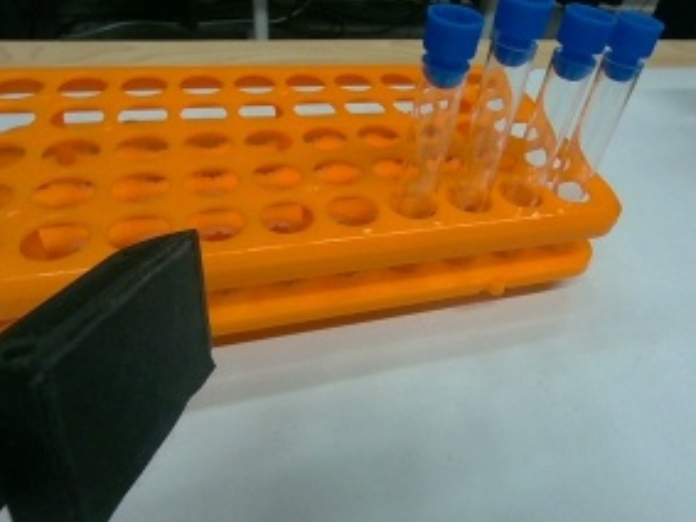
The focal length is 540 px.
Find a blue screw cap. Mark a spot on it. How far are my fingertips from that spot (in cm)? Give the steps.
Where the fingertips would meet: pixel (463, 267), depth ~ 11.4 cm
Blue screw cap: pixel (586, 28), depth ~ 16.1 cm
Ahead = object depth - fingertip depth = 16.1 - 11.4 = 4.7 cm
Right of the fingertips ~ 4.1 cm
Down from the fingertips ~ -6.9 cm
Total distance = sqrt(ahead**2 + right**2 + down**2) = sqrt(4.7**2 + 4.1**2 + (-6.9)**2) = 9.3 cm
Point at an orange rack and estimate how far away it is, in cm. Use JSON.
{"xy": [79, 161], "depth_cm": 19.3}
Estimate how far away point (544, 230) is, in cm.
20.5
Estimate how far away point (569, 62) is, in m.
0.171
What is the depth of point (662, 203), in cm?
30.7
